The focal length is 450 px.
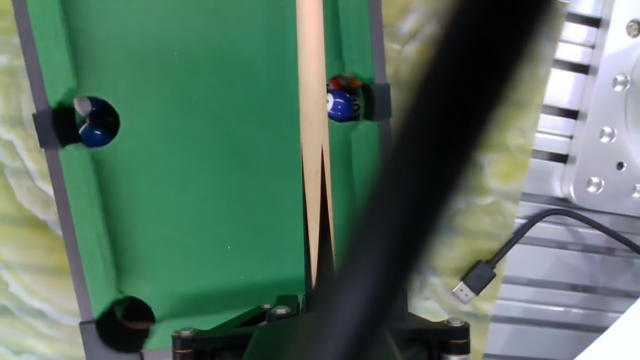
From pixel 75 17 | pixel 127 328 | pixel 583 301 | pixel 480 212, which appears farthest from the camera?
pixel 583 301

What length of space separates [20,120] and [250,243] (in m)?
0.209

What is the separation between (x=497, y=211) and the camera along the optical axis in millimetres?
416

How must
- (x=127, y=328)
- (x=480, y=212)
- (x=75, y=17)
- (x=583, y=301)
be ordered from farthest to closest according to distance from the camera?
1. (x=583, y=301)
2. (x=480, y=212)
3. (x=127, y=328)
4. (x=75, y=17)

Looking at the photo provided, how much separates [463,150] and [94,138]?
11.80 inches

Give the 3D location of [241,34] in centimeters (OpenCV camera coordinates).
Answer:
(-5.7, -10.4, 31.2)

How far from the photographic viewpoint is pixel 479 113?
401mm

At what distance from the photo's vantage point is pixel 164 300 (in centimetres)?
34.0

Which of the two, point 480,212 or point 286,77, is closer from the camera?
point 286,77

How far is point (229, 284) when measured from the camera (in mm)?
343

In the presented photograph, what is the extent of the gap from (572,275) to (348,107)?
286mm

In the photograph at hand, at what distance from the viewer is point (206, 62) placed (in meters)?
0.313

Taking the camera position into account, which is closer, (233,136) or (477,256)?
(233,136)

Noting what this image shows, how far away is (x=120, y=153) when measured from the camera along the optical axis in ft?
1.040

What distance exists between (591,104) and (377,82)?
0.711 feet

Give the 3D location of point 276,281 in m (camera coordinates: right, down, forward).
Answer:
(-0.036, 0.073, 0.347)

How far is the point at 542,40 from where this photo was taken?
390mm

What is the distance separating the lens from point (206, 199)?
330mm

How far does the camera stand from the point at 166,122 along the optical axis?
317 millimetres

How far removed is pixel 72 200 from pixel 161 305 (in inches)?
3.91

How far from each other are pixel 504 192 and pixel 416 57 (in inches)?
5.77

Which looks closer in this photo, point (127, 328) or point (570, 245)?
point (127, 328)

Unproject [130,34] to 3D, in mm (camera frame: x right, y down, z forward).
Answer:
(-129, -101, 304)
